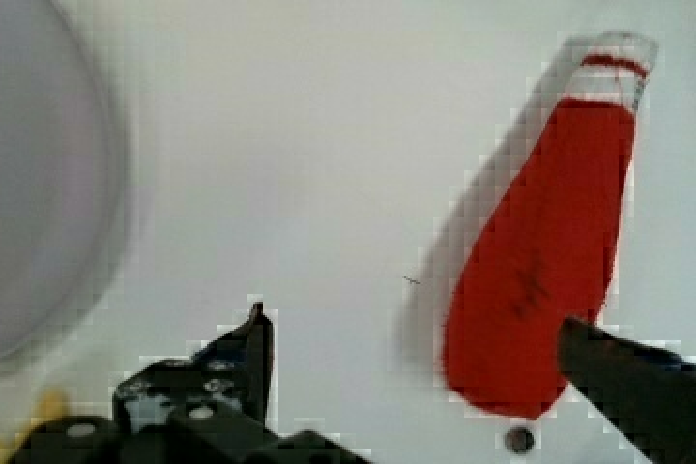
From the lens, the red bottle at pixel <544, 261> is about 26 centimetres away.
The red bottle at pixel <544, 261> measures 5 centimetres across.
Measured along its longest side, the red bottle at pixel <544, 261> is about 18 centimetres.
